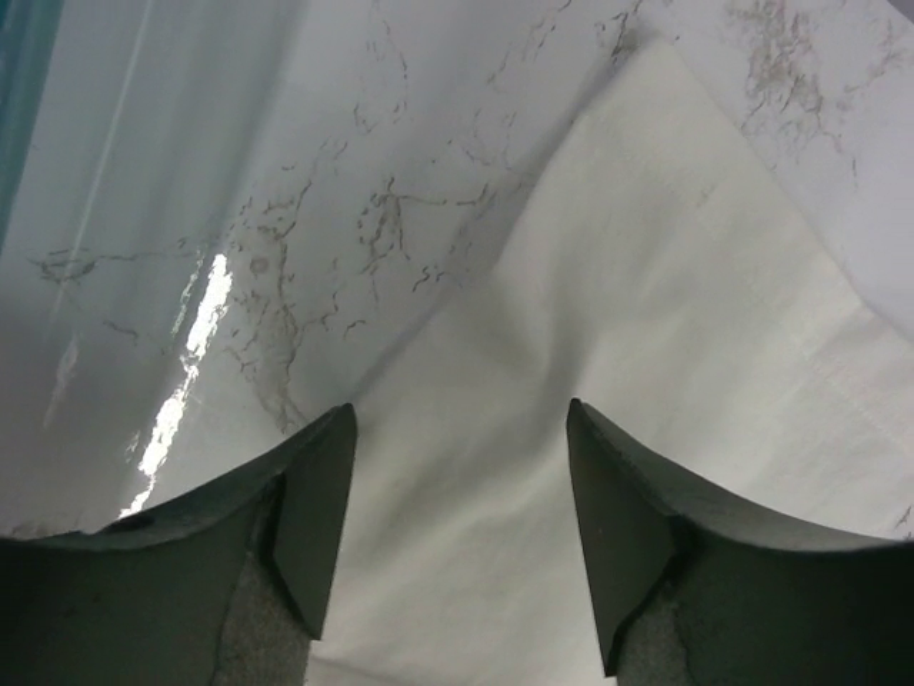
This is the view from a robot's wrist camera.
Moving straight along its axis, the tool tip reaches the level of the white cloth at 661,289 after 3.6 cm.
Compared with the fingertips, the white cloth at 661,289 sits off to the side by 5.9 cm to the right.
